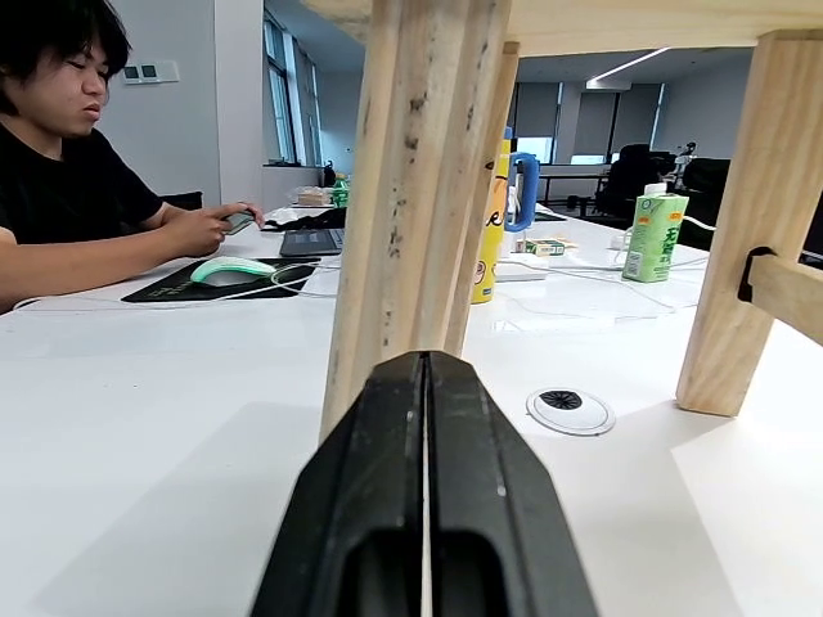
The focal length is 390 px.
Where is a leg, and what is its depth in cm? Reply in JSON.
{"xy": [435, 52], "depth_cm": 10.7}
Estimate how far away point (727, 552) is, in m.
0.175
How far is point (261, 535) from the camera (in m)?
0.183
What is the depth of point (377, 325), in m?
0.126
